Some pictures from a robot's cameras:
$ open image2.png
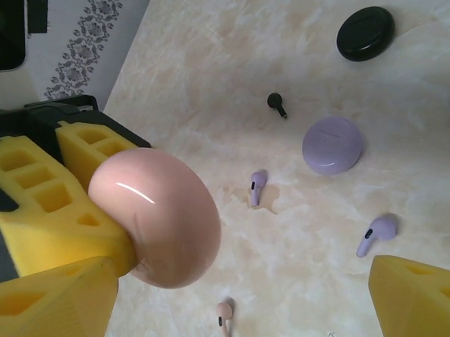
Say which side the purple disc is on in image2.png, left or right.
right

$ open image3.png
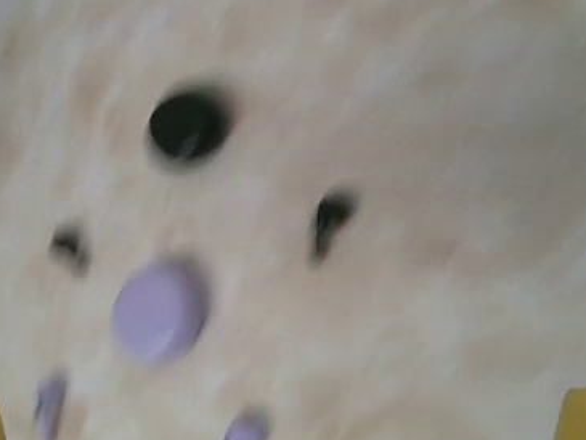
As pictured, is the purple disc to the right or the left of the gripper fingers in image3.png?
left

